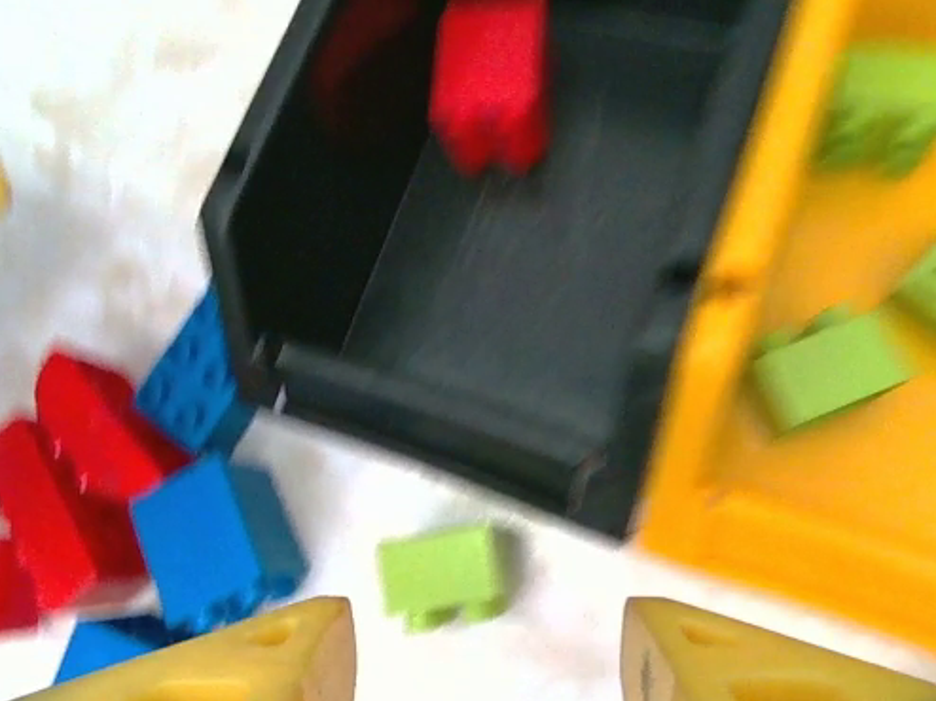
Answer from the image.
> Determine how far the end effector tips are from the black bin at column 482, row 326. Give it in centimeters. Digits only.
15.4
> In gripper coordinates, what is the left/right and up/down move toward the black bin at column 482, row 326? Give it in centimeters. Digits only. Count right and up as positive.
[-0.1, -2.5]
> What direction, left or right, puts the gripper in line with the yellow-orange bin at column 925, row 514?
right
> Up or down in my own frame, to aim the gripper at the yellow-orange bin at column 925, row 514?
down
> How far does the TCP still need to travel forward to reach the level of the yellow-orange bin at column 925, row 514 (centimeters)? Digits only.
9.2
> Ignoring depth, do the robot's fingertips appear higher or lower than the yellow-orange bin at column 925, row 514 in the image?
lower
